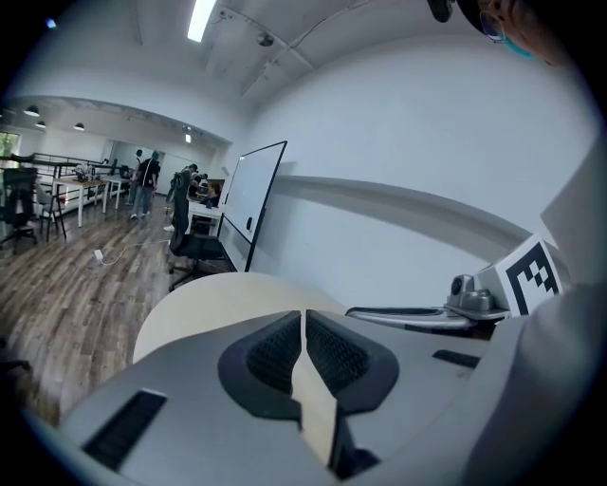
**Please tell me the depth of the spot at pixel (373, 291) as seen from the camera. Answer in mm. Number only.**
740

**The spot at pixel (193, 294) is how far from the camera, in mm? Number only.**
514

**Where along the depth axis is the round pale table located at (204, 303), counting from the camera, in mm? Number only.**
499

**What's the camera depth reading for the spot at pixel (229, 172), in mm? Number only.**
2616

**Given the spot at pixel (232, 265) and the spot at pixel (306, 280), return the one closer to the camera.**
spot at pixel (306, 280)

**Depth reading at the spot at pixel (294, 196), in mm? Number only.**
1322

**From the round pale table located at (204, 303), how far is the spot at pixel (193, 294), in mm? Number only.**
71

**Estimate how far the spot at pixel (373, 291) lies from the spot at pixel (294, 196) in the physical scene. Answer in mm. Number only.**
1035

